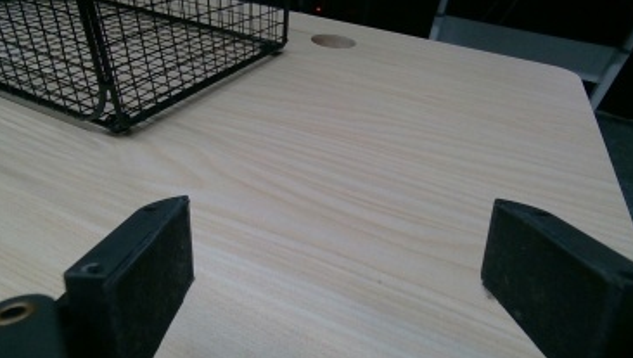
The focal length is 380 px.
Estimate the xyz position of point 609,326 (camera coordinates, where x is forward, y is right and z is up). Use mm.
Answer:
(63, 49, -24)

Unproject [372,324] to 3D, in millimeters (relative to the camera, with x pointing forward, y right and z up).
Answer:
(144, 21, -56)

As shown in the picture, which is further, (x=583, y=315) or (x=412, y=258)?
(x=412, y=258)

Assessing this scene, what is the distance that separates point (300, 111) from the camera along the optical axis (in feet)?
0.905

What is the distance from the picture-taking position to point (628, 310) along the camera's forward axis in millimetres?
62

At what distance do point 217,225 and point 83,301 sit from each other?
0.388ft

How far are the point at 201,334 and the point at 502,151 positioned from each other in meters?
0.223

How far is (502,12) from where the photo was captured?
171.0cm

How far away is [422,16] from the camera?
185.4 centimetres

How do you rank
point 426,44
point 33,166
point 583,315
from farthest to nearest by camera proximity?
point 426,44 > point 33,166 > point 583,315

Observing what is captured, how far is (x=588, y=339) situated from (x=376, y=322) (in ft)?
0.284

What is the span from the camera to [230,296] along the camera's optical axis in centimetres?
14.6

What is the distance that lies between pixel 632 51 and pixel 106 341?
2126 millimetres

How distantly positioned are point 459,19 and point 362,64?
164.6cm

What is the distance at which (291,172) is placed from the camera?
0.216 m

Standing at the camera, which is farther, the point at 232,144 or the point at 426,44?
the point at 426,44

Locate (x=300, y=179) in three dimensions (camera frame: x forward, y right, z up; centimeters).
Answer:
(21.2, -1.0, 0.0)

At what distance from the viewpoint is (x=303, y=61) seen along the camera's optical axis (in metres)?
0.356

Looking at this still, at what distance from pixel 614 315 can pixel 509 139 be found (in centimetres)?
23.4

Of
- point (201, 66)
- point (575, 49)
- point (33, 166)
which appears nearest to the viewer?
point (33, 166)

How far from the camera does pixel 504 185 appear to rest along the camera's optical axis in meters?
0.226

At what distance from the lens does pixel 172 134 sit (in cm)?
23.5

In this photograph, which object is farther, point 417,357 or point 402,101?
point 402,101
